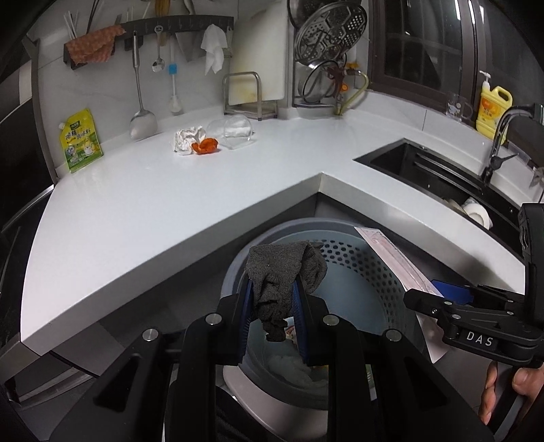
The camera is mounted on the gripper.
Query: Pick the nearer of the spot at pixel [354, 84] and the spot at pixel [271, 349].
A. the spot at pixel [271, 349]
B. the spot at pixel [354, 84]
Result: A. the spot at pixel [271, 349]
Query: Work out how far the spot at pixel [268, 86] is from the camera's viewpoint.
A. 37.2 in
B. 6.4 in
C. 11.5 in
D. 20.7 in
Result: D. 20.7 in
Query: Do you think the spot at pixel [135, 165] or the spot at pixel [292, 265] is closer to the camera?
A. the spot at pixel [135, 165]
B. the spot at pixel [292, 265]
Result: B. the spot at pixel [292, 265]
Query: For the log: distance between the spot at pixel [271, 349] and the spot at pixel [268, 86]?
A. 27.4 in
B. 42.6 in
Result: A. 27.4 in
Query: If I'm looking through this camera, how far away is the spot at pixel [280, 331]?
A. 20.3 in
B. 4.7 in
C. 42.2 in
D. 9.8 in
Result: B. 4.7 in
